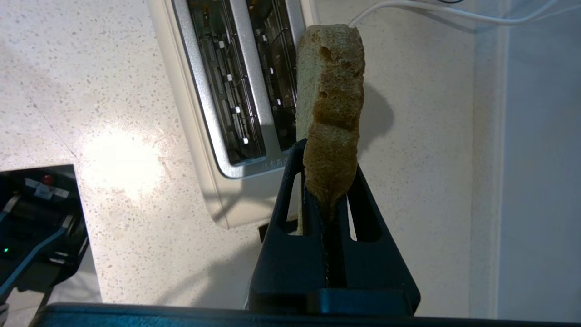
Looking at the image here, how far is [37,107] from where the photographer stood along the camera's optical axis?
0.32 metres

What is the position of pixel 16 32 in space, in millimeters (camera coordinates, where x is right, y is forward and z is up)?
(-288, 307, 137)

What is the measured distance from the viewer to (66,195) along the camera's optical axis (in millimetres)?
870

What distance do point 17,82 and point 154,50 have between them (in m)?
0.14

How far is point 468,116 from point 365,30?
239 mm

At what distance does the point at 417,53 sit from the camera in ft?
1.50

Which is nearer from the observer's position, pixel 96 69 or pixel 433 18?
pixel 96 69

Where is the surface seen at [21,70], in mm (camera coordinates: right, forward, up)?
(-289, 313, 99)

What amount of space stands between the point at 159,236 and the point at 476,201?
52.1 centimetres

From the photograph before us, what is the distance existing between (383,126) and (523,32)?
0.782ft

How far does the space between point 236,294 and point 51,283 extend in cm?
90.3

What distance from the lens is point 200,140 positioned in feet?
0.72

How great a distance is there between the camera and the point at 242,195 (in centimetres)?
23.5

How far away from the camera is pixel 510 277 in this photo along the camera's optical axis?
48.9 centimetres

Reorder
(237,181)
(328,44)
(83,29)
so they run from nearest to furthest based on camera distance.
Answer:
1. (328,44)
2. (237,181)
3. (83,29)

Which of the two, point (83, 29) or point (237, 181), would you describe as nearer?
point (237, 181)

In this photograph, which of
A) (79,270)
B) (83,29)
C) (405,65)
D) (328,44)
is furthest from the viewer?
(79,270)

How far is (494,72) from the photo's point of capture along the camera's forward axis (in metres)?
0.47

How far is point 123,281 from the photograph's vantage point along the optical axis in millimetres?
376

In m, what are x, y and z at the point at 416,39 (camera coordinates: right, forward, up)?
(0.189, 0.452, 0.191)

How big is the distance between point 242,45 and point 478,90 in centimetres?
44.3

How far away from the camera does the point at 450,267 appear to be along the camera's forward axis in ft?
1.75

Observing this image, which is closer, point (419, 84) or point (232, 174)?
point (232, 174)
